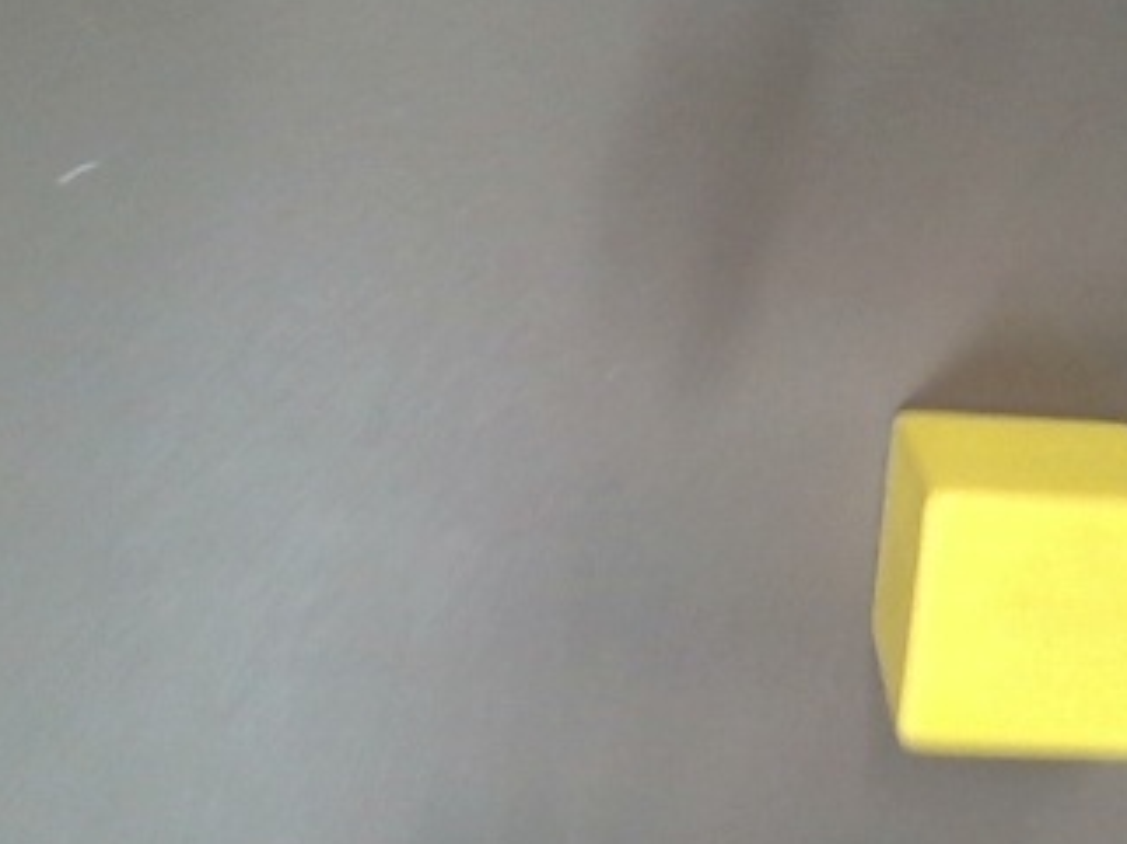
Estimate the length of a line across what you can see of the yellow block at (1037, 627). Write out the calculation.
Physical size ≈ 6.4 cm
Opposite edges: (1029, 755), (1050, 423)
Size in pixels = √((1050 - 1029)² + (755 - 423)²) = 333 px
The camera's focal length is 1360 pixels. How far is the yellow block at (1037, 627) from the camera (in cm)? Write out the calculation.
Distance from the camera = focal length × physical size / size in pixels = 1360 × 6.4 / 333 = 26.1 cm
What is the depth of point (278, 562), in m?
0.279
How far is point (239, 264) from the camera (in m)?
0.258
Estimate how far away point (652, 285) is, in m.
0.262
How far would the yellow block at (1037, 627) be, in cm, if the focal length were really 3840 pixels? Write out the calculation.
Distance from the camera = focal length × physical size / size in pixels = 3840 × 6.4 / 333 = 73.8 cm
